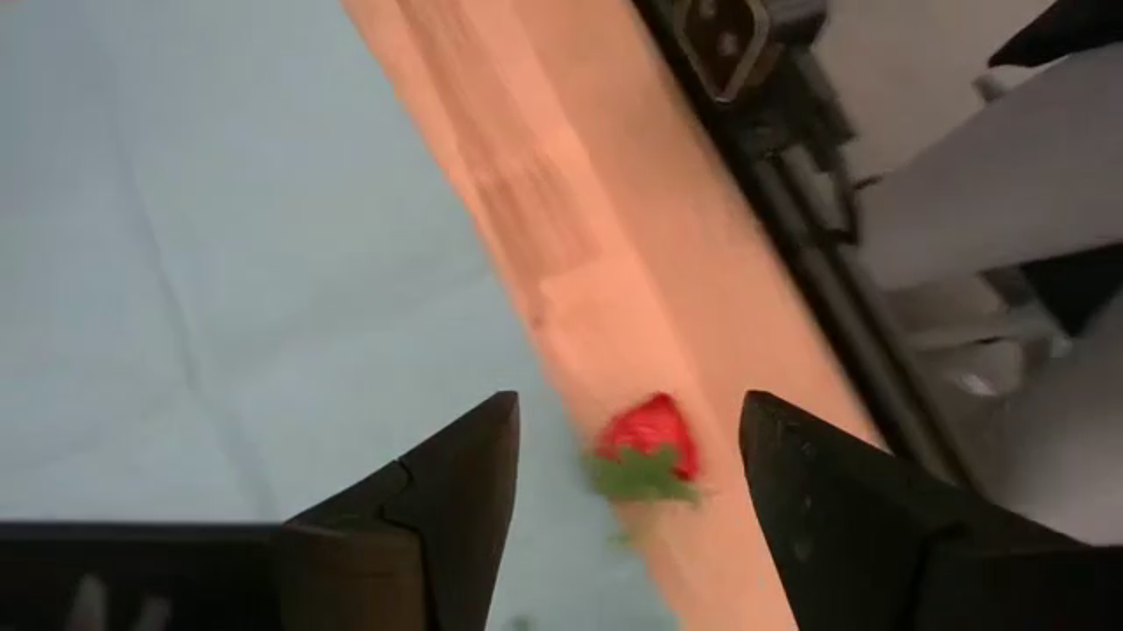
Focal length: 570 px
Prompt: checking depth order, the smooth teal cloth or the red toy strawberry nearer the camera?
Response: the red toy strawberry

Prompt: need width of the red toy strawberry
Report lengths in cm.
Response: 3.0 centimeters

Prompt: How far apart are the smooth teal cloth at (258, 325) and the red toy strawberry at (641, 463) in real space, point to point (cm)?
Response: 14.3 centimeters

